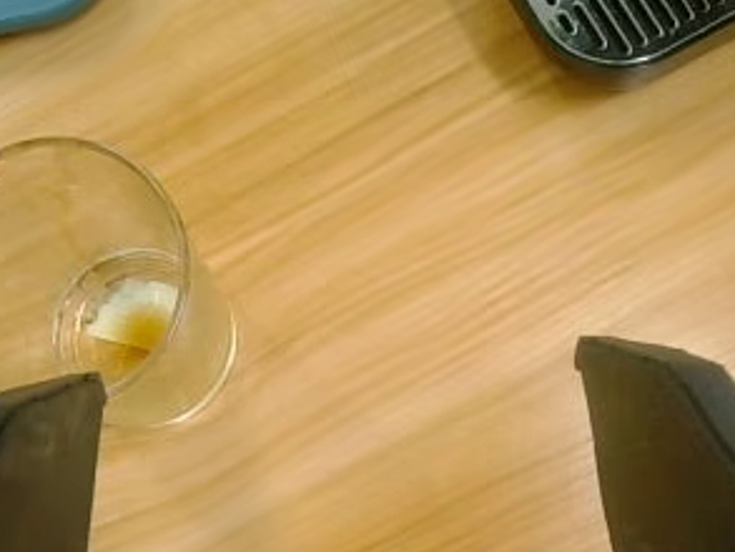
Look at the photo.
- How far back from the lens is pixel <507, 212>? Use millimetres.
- Roughly 283 mm from the viewpoint.
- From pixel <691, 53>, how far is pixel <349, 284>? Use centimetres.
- Roughly 14.2 cm.
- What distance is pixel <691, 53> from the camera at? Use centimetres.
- It's roughly 28.3 cm from the lens.
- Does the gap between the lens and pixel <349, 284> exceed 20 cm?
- Yes.
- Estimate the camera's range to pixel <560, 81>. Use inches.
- 11.7 in or so.
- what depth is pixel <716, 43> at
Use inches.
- Pixel <716, 43> sits about 11.4 in away.
